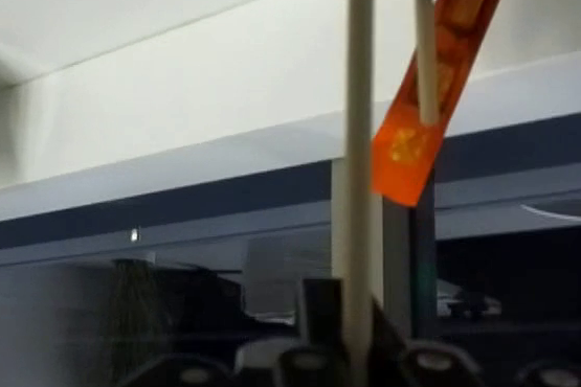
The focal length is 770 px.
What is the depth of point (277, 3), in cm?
56.9
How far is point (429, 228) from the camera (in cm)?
66.7
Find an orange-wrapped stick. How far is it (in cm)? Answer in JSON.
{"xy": [460, 17], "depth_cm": 24.5}
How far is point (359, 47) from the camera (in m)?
0.142
